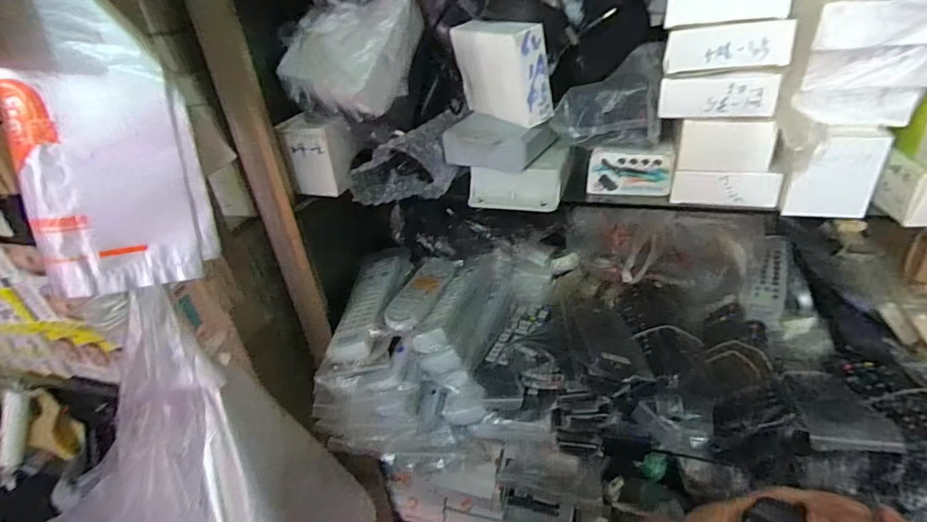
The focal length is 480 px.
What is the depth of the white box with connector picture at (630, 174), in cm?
42.4
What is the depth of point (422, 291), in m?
0.58
